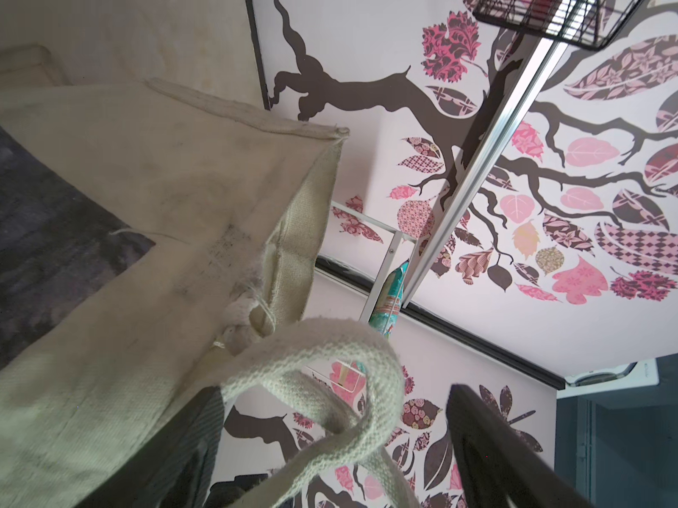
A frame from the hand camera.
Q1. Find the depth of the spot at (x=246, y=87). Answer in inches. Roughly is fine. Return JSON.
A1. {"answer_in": 19}

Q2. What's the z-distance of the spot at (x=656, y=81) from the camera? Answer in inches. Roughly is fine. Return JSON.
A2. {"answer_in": 13}

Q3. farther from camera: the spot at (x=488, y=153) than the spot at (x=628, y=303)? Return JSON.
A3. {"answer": false}

